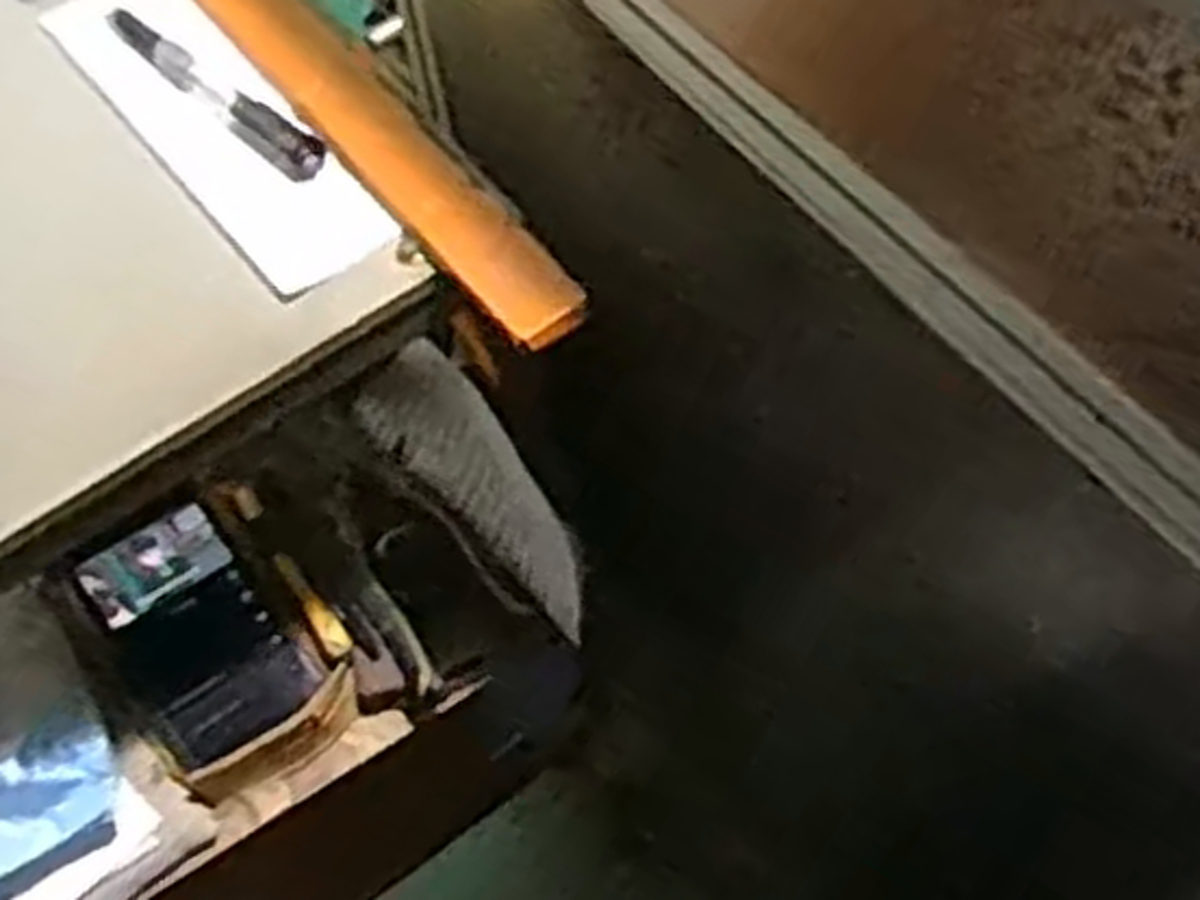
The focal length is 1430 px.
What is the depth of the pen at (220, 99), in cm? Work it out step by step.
Edges: (110, 14), (320, 170)
True size across the line of sight ≈ 11.0 cm
Size in pixels = sqrt((320 - 110)^2 + (170 - 14)^2) = 262 px
Depth = focal length * true size / size in pixels = 1430 * 11.0 / 262 = 60.0 cm
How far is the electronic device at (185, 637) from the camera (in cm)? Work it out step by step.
Edges: (116, 540), (267, 736)
True size across the line of sight ≈ 12.3 cm
Size in pixels = sqrt((267 - 116)^2 + (736 - 540)^2) = 247 px
Depth = focal length * true size / size in pixels = 1430 * 12.3 / 247 = 71.2 cm
